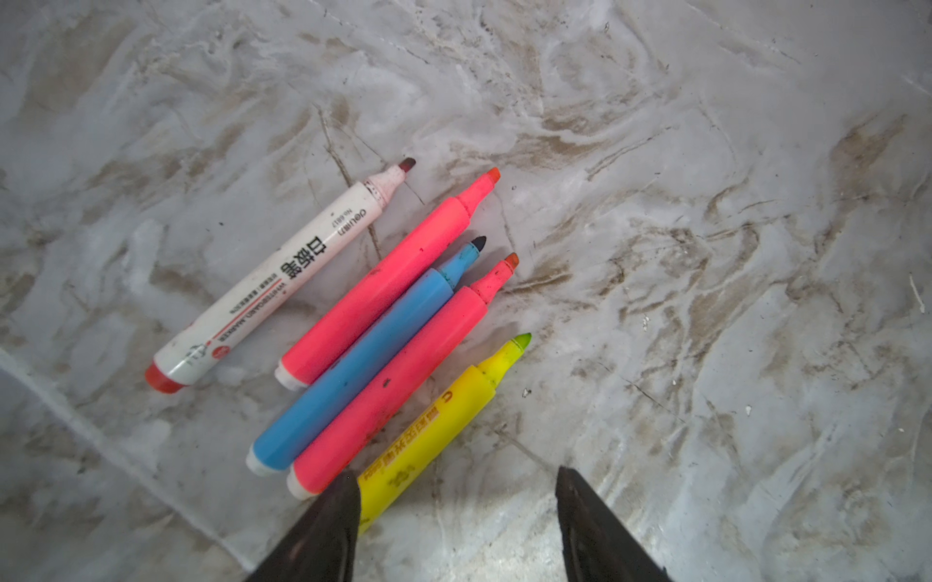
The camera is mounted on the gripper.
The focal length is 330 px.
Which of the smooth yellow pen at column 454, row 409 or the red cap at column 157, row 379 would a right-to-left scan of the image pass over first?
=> the smooth yellow pen
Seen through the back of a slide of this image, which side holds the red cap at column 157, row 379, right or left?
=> right
